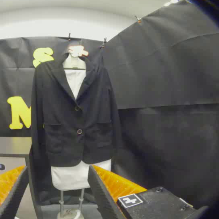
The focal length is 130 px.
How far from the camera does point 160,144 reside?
0.757 m

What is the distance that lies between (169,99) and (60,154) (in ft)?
2.186

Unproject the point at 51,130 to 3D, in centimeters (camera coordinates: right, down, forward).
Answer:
(-25.1, 10.6, 52.4)

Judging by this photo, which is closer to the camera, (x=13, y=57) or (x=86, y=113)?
(x=86, y=113)

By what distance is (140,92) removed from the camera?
869 mm

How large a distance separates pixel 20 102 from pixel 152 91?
0.985m

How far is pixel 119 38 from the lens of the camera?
997mm

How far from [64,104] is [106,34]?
124.8cm

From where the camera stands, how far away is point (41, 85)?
1.821ft

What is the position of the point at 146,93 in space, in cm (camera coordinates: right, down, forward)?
(24.9, -11.8, 83.4)

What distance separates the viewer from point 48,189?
2.575 feet

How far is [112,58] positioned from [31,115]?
2.936 ft

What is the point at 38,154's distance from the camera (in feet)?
1.677

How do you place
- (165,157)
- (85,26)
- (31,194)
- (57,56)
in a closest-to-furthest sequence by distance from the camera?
1. (31,194)
2. (165,157)
3. (57,56)
4. (85,26)

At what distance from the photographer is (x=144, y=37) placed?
2.570ft

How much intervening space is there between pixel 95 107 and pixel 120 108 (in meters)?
0.398

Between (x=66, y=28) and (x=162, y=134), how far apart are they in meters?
1.406

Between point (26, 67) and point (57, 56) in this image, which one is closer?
point (26, 67)

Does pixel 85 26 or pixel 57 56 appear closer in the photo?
pixel 57 56

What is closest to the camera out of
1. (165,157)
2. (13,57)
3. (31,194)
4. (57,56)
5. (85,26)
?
(31,194)

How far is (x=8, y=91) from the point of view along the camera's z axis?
80.0 centimetres

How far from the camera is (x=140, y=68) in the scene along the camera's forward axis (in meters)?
0.861

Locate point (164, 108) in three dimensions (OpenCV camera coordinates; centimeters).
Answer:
(34.1, -1.4, 73.2)
